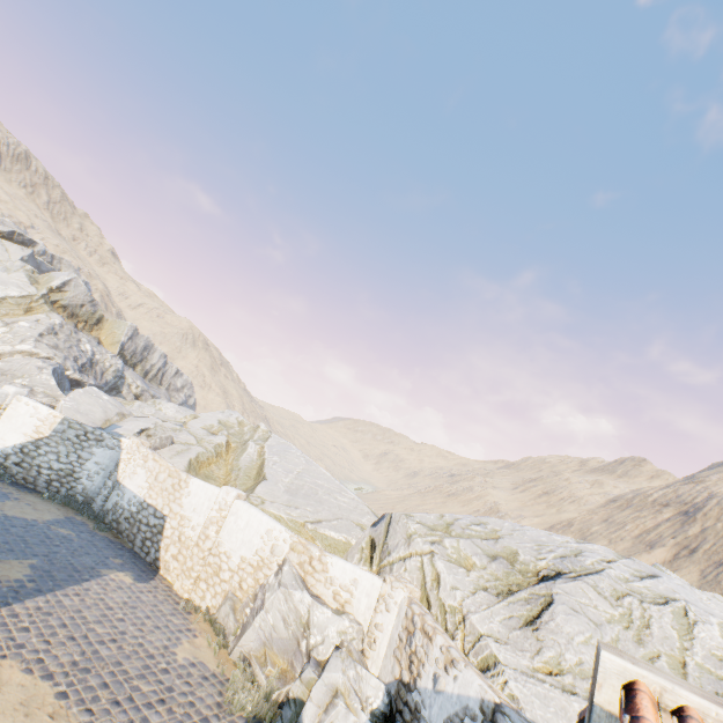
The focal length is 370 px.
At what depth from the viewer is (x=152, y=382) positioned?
127 feet

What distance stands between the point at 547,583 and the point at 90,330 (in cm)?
4088

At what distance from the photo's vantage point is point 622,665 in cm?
190

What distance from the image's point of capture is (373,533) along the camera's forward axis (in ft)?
40.0

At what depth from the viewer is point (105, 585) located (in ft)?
32.8

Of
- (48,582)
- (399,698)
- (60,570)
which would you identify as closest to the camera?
(399,698)

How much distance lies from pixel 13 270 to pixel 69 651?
126 ft

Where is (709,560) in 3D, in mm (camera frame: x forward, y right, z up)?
(33563, 31493, -18064)

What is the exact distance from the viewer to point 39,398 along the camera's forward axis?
19105 millimetres

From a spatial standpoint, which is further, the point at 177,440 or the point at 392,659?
the point at 177,440

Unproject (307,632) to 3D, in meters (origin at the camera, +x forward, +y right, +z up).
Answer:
(8.71, -1.28, -6.38)

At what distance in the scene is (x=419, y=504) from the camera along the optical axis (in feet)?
246

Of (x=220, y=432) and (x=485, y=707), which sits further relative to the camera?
(x=220, y=432)

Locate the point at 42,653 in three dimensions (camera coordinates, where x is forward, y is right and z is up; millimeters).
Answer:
(6858, -5930, -5423)

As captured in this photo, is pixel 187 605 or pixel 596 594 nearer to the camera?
pixel 596 594

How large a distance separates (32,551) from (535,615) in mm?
13199

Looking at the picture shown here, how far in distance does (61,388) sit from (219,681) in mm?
22712

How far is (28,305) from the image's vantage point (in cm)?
3074

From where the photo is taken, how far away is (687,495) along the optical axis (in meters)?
48.7

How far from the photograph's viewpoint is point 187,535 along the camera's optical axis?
1228cm

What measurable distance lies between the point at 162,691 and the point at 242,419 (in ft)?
73.2

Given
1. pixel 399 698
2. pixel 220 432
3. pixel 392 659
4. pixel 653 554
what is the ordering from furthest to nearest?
pixel 653 554 > pixel 220 432 > pixel 392 659 > pixel 399 698

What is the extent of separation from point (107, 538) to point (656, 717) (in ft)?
52.8
